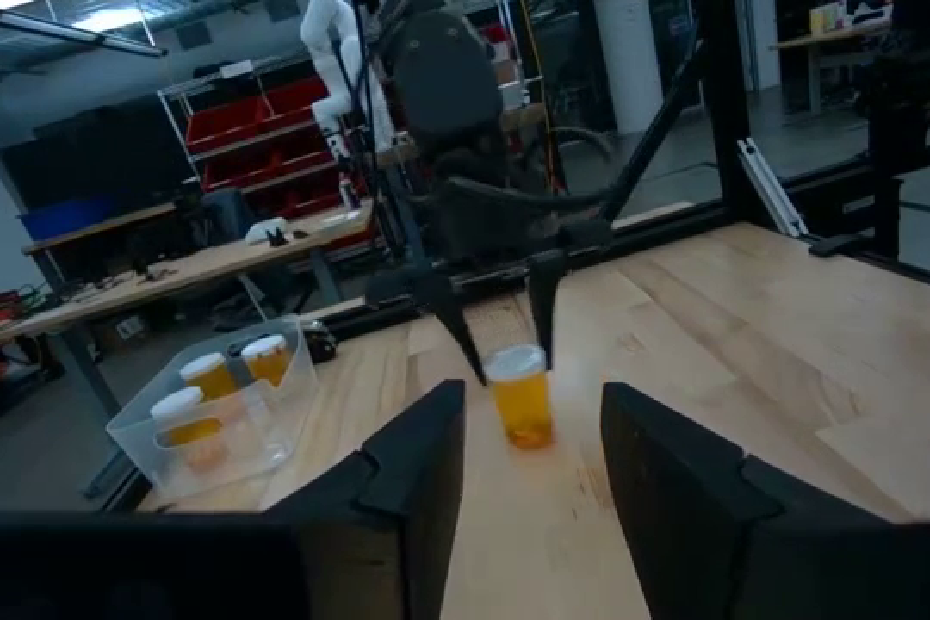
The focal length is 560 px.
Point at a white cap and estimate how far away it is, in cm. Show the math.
Pixel: (517, 362)
Opposite edges: (486, 370), (545, 356)
Apparent size = sqrt((545 - 486)^2 + (370 - 356)^2) = 61 px
True size: about 4.5 cm
Distance = focal length * true size / apparent size = 560 * 4.5 / 61 = 41.3 cm
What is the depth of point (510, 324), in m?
0.660
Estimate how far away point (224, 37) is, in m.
4.317
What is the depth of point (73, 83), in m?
4.256
